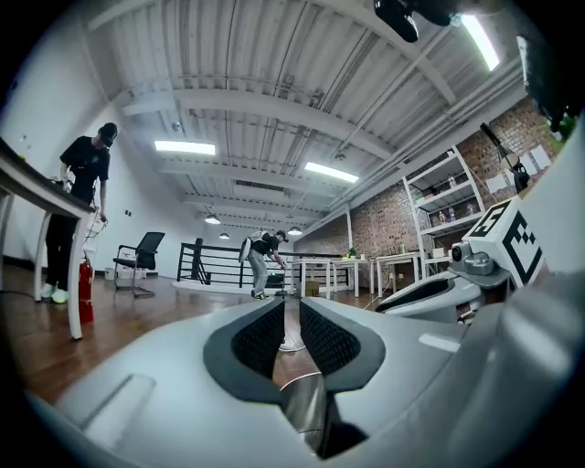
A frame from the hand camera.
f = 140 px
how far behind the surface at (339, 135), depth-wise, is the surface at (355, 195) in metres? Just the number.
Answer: 2.02
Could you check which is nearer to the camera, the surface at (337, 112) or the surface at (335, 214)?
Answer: surface at (337, 112)
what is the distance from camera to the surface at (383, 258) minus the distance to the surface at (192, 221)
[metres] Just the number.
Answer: -3.00
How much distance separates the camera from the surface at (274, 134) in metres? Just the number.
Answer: 2.37
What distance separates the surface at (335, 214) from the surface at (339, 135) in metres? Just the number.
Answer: 3.14
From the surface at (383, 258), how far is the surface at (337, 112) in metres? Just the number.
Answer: 2.68
